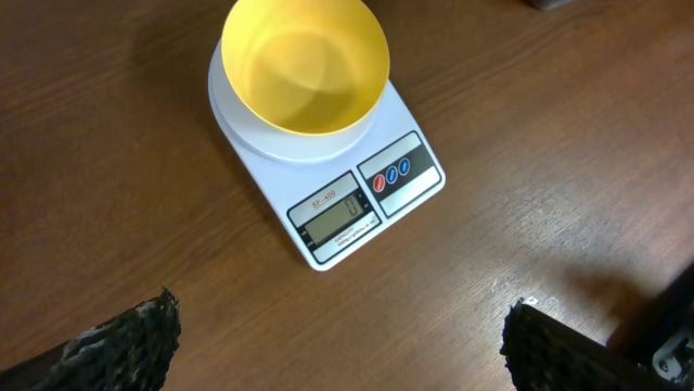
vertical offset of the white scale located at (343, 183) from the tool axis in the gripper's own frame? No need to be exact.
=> 5cm down
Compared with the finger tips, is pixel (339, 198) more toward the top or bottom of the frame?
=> Top
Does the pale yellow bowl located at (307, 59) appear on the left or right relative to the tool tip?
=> Left
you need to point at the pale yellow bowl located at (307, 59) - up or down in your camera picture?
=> Up
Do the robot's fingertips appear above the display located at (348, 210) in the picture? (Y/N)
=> N
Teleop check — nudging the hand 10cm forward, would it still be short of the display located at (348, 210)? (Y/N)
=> Y
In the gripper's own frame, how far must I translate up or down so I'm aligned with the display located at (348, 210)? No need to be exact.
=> 8cm down
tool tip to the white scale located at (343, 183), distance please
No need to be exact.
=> 22cm
